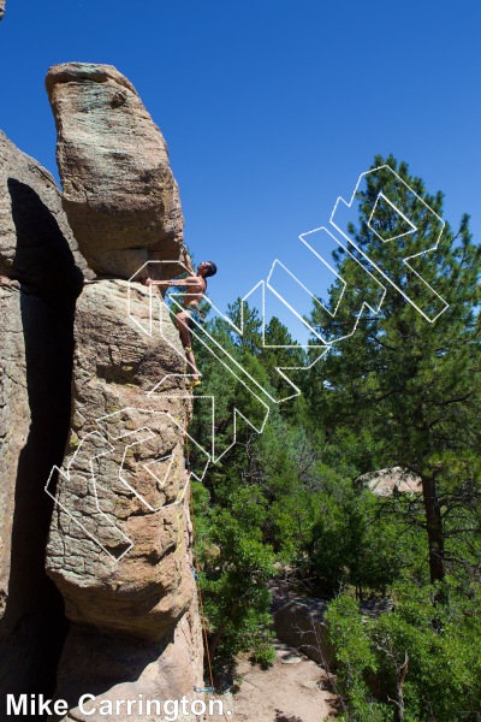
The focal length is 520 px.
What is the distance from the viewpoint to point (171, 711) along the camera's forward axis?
4.43 meters

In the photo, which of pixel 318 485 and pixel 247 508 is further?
pixel 318 485

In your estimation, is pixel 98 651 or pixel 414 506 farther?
pixel 414 506

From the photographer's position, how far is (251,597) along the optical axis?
900cm

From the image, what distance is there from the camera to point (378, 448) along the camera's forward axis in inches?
419

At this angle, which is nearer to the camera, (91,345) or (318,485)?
(91,345)

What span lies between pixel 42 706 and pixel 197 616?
2.04 metres

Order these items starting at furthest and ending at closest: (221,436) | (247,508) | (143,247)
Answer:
(221,436), (247,508), (143,247)

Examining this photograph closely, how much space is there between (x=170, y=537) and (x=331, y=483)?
14.0 metres

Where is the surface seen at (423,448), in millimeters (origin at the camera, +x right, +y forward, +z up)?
(3387, 9539, -1610)

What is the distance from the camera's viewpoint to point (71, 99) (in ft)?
15.4

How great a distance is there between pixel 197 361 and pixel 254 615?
9.21 m

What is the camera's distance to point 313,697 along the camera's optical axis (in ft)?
29.1

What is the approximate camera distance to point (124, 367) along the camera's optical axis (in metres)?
4.31

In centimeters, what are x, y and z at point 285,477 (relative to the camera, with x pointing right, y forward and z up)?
(136, 1555, -350)

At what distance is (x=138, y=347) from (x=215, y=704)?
641 centimetres

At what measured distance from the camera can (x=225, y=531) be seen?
30.0 feet

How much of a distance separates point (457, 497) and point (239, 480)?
811 cm

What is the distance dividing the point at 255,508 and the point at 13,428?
5.65m

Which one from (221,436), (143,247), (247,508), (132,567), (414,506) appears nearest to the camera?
(132,567)

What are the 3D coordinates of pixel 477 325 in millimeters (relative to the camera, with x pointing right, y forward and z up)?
(4487, 9758, 670)

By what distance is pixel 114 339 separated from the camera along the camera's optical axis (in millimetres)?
4312

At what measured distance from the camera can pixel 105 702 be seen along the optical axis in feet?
14.0
